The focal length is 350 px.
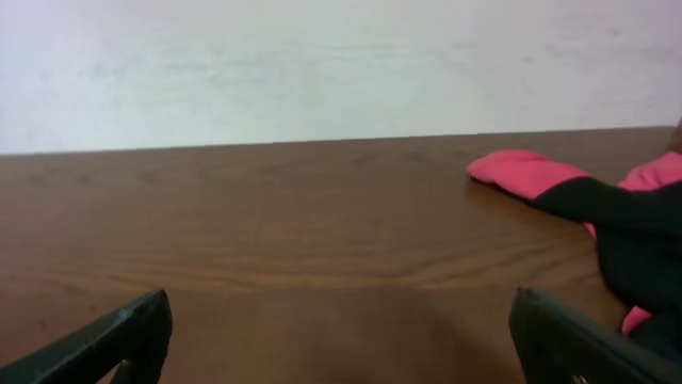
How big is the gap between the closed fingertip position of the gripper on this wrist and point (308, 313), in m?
0.219

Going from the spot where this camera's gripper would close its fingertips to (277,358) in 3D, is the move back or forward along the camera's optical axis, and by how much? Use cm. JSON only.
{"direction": "forward", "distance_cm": 17.1}

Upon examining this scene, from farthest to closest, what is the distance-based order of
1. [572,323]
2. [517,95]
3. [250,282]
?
[517,95] > [250,282] > [572,323]

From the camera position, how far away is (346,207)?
1.436 ft

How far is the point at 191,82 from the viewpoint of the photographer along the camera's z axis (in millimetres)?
571

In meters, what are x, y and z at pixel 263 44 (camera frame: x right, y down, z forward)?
(-0.115, -0.227, 0.536)

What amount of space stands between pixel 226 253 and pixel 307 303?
11.9cm

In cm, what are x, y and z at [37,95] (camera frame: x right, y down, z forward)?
(-52.0, -16.4, 59.3)

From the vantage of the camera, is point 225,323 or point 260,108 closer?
point 225,323

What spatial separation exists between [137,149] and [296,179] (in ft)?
1.120

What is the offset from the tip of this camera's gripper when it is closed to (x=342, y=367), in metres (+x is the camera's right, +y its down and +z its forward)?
(0.004, 0.097, 0.162)

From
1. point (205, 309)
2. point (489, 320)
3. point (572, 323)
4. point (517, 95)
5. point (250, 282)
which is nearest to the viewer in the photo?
point (572, 323)

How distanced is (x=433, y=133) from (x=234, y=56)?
35.4 centimetres

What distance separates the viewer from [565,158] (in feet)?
1.688

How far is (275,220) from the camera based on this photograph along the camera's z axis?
421mm

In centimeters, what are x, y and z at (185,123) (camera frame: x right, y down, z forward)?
(-26.8, -11.9, 60.8)

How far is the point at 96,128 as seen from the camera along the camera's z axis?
620 millimetres

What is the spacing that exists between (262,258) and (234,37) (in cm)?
36.0

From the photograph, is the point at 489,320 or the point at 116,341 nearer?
the point at 116,341

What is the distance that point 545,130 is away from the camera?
59.6cm

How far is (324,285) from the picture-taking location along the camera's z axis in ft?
1.075

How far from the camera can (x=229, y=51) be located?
54.3cm

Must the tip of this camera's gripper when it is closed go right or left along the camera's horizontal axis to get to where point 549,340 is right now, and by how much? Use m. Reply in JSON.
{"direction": "right", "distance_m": 0.049}

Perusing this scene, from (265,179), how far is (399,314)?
29.3 cm

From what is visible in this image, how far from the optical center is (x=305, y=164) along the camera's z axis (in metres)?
0.543

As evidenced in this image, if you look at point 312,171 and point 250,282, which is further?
point 312,171

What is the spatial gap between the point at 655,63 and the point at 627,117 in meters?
0.087
